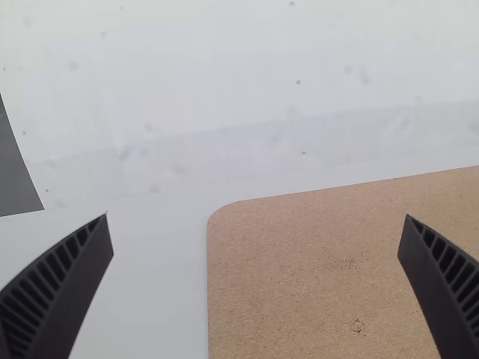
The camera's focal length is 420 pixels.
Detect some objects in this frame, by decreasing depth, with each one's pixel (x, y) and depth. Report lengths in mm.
- dark gray panel: [18, 194]; 798 mm
- brown fiberboard panel: [318, 274]; 362 mm

